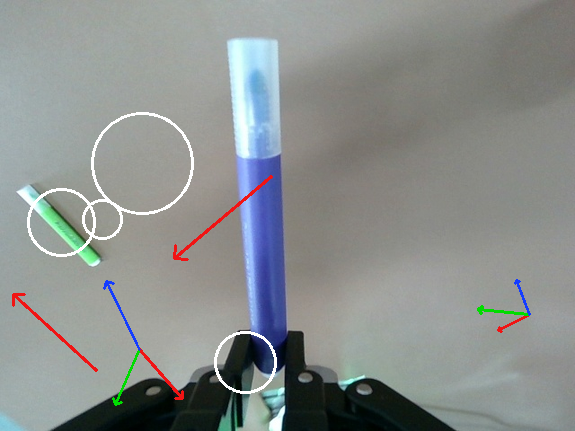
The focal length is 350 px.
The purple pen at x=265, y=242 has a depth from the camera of 12.9 cm.
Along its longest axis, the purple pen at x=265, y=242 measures 12.8 cm.
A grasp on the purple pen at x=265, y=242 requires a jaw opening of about 1.5 cm.
